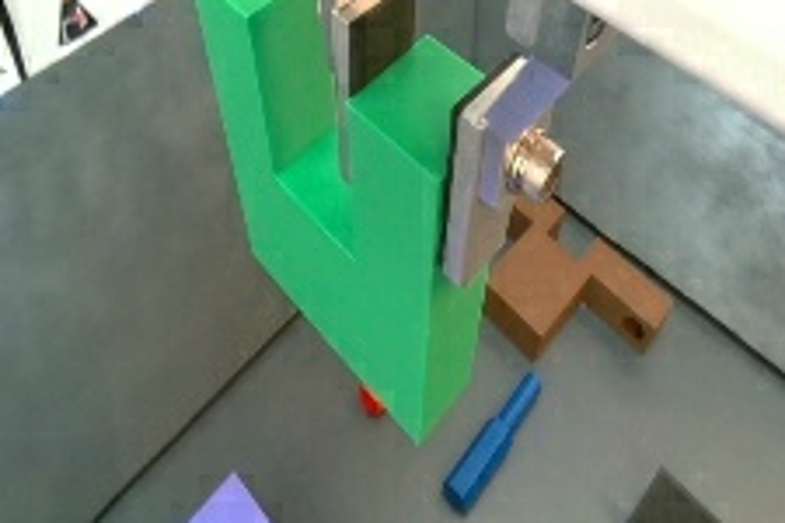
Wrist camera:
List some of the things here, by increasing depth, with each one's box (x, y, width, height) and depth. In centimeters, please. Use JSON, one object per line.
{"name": "blue plastic peg", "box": [443, 373, 98, 140], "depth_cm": 39.3}
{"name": "red plastic part", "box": [359, 384, 28, 34], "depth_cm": 41.8}
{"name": "brown plastic block", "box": [583, 241, 90, 111], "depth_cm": 44.4}
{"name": "brown plastic block", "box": [485, 227, 105, 132], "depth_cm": 44.5}

